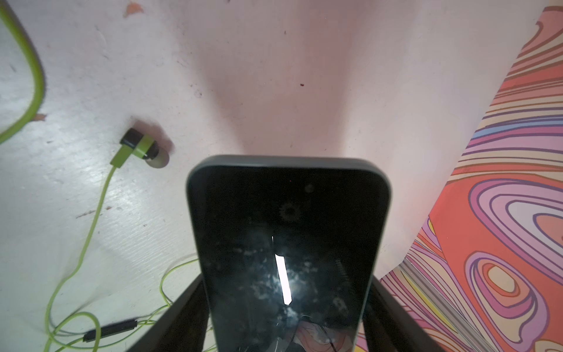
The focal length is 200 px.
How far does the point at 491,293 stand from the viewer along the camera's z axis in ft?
1.644

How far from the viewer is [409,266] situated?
741mm

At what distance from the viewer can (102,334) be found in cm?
17.8

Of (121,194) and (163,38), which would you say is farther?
(121,194)

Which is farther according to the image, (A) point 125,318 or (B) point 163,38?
(A) point 125,318

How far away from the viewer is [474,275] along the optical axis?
0.523 meters

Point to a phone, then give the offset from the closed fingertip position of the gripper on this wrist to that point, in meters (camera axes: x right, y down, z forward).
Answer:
[286,231], offset (0.002, -0.030, -0.021)

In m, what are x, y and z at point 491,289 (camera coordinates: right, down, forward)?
(0.530, 0.274, 0.496)

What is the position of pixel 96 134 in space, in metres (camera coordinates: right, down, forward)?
(-0.095, -0.018, 0.100)

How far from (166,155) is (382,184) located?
11.5cm

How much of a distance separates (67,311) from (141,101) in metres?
0.172

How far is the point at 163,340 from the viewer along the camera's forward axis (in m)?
0.060

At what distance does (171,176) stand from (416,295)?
87.8 centimetres

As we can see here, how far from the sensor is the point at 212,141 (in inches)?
5.17

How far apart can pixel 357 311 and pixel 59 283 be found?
0.195m

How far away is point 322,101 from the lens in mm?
155

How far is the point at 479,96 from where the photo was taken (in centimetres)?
27.8

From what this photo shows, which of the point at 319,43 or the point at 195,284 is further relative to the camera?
the point at 319,43
